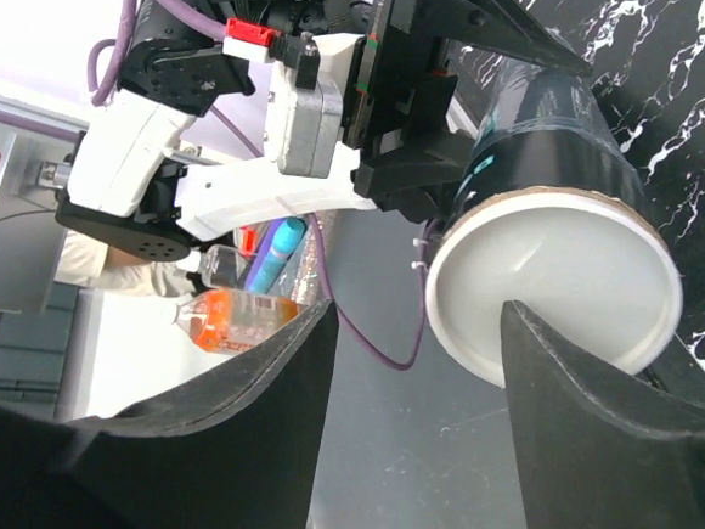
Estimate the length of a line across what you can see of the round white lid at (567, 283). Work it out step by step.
True size: about 6.6 cm
Opposite edges: (425, 297), (677, 273)
Size in pixels = sqrt((677 - 425)^2 + (297 - 273)^2) = 253 px
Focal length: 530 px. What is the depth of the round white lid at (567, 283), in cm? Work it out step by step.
Distance = focal length * true size / size in pixels = 530 * 6.6 / 253 = 13.8 cm
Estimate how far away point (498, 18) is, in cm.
27.5
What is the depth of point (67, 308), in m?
2.31
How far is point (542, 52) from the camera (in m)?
0.29
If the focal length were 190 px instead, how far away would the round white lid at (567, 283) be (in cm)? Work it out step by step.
Distance = focal length * true size / size in pixels = 190 * 6.6 / 253 = 5.0 cm
